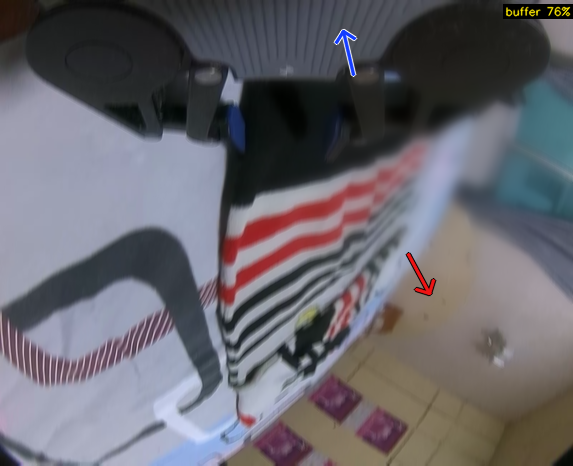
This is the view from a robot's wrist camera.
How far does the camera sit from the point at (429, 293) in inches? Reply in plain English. Roughly 71.3 in.
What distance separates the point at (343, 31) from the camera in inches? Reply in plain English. I'd say 1.7 in.
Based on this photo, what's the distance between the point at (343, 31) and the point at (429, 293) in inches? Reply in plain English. I'd say 86.0 in.
